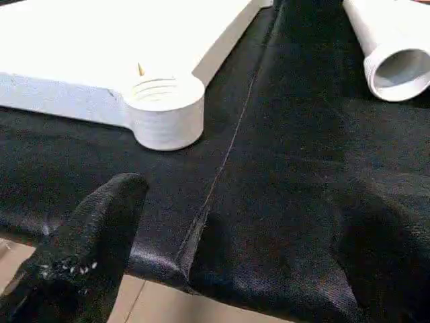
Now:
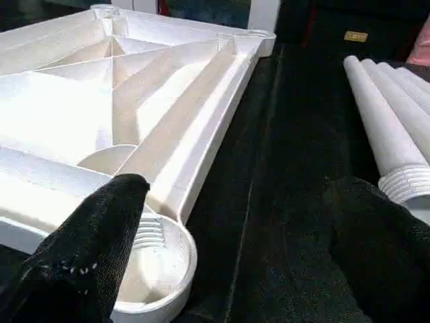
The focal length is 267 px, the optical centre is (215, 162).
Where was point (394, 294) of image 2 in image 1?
on the gripper
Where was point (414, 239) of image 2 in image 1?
on the gripper
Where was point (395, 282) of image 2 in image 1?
on the gripper
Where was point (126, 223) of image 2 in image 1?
on the gripper
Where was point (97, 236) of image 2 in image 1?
on the gripper
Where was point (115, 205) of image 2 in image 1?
on the gripper
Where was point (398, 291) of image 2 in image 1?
on the gripper
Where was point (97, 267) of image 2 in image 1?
on the gripper
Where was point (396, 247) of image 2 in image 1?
on the gripper
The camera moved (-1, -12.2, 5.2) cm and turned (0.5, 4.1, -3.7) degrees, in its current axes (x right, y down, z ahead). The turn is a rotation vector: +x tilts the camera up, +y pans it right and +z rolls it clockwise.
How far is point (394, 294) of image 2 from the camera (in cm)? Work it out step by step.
In image 1: it moves with the camera, so can't triangulate
Estimated depth ~ 6.6 cm
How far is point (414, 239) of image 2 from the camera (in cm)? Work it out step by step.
In image 1: it moves with the camera, so can't triangulate
Estimated depth ~ 6.3 cm
